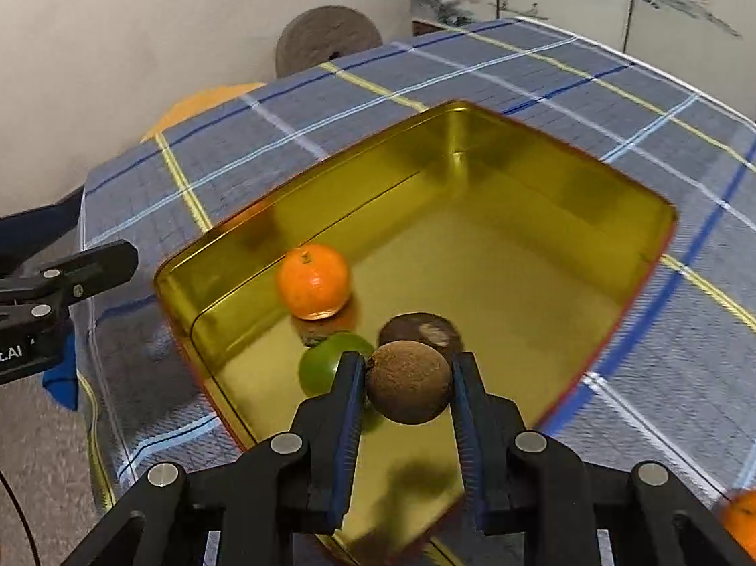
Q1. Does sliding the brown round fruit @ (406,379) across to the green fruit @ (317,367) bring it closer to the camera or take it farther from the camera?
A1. farther

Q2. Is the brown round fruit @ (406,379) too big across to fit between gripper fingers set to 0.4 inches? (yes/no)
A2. yes

